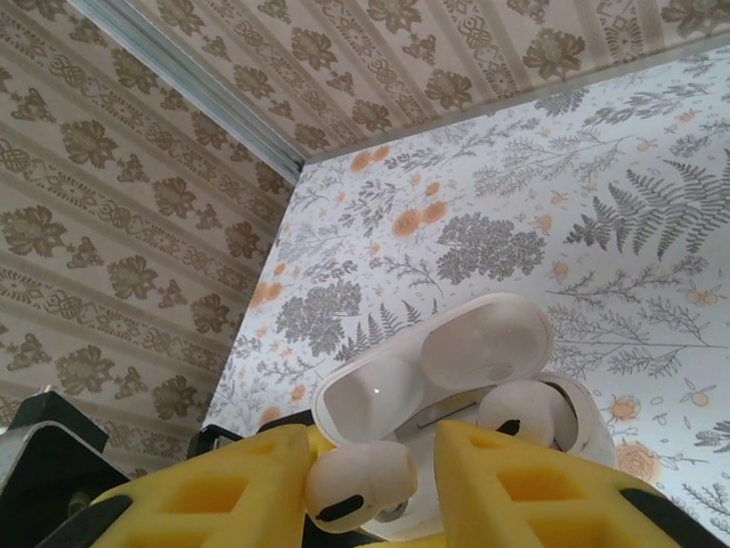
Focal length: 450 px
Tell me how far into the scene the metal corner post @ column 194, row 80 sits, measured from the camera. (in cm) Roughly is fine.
Depth: 71 centimetres.
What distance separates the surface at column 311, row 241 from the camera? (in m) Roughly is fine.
The surface at column 311, row 241 sits about 0.69 metres away.
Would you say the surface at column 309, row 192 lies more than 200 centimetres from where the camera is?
no
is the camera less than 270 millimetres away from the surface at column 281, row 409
no
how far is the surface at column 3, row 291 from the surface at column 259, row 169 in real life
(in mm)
roughly 435 millimetres
